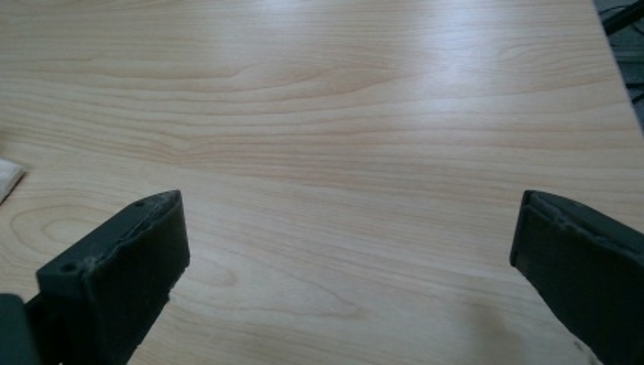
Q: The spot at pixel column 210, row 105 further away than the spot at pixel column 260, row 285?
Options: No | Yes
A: Yes
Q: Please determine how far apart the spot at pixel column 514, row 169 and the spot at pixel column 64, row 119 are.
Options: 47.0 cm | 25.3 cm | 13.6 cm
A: 25.3 cm
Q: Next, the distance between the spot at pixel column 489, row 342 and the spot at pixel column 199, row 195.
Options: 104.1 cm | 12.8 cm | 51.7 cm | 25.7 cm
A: 12.8 cm
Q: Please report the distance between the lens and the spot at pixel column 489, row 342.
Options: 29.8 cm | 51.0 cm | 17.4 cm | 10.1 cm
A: 10.1 cm
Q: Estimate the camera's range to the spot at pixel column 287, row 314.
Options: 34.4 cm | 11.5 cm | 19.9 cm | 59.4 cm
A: 11.5 cm
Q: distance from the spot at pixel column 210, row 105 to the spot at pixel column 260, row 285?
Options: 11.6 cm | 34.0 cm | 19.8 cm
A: 11.6 cm
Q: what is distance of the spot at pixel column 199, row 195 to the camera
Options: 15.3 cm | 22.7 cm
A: 15.3 cm
